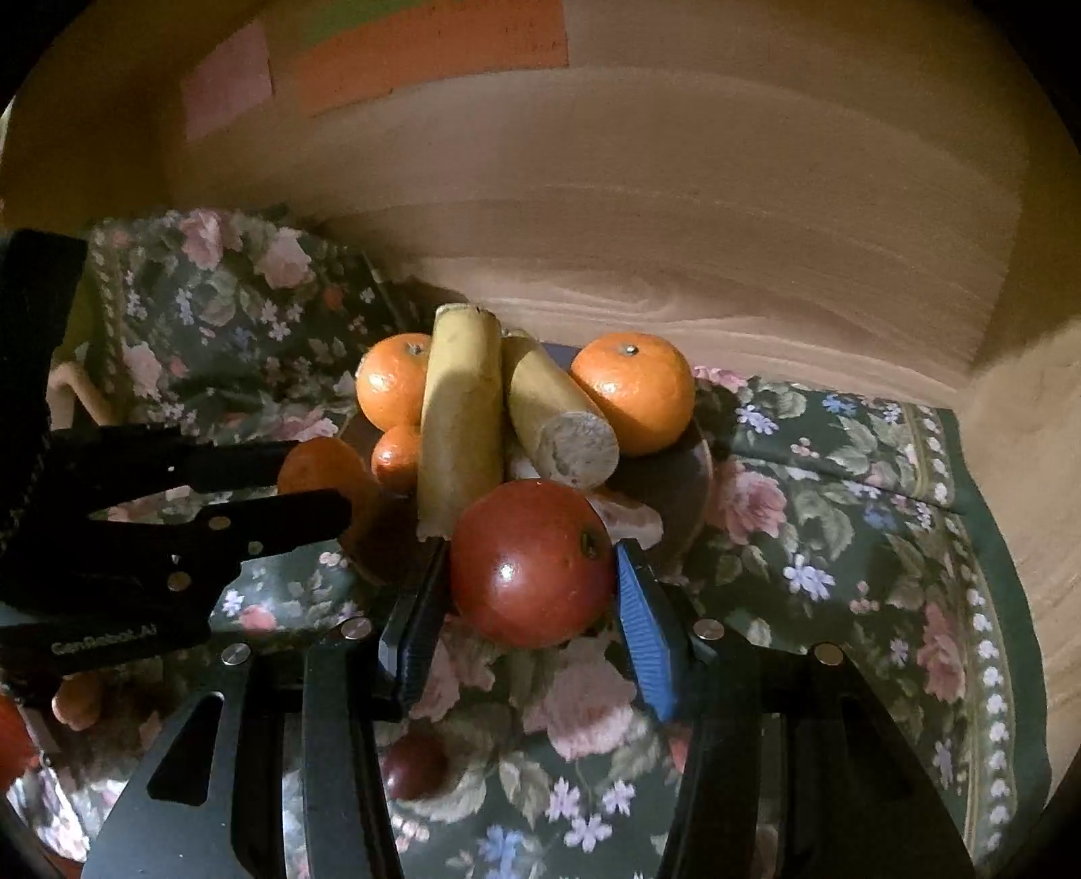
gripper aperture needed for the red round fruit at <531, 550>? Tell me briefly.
Around 45 mm across.
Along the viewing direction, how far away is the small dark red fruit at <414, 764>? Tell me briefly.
Close to 112 mm.
